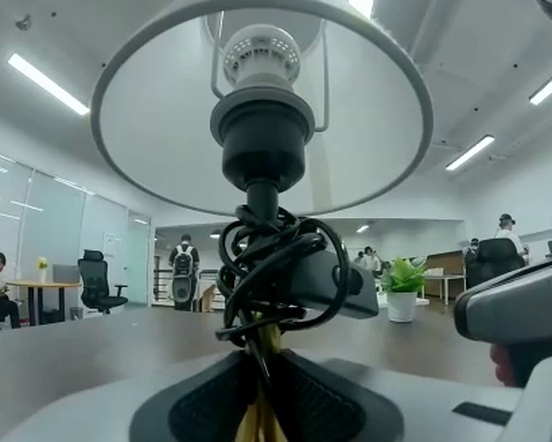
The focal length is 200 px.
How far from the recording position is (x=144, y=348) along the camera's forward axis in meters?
0.315

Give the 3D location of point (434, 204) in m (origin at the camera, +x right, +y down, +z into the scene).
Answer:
(3.799, -0.519, 4.369)

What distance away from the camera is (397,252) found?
5524 mm

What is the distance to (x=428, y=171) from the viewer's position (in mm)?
4430

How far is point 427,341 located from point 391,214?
4.687 meters

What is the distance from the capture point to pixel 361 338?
439mm

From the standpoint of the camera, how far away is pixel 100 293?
2.089m

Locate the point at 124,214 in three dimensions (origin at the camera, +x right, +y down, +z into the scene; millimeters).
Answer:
(-3110, -225, 3587)

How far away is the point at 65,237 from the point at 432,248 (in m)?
8.420

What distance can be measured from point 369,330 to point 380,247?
19.019ft

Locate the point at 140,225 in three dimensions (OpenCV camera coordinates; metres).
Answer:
(-3.098, 0.023, 4.114)

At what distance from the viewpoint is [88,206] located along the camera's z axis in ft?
8.846

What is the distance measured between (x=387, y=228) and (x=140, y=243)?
6489mm

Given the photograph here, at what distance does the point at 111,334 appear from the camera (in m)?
0.351

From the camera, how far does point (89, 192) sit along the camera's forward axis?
8.967 feet

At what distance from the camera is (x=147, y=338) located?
1.218ft

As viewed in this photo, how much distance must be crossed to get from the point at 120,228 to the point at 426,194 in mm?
6801

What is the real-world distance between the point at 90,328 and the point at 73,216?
3.418 m
